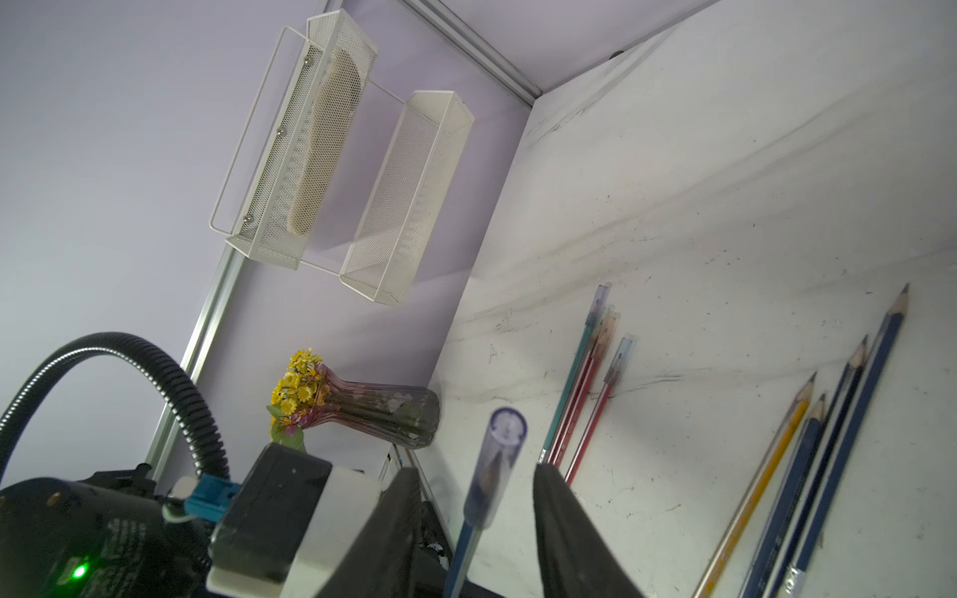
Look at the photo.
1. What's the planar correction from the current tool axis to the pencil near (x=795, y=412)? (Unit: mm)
Right 210 mm, down 75 mm.
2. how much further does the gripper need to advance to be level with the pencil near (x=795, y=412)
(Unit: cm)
Around 10.2 cm.
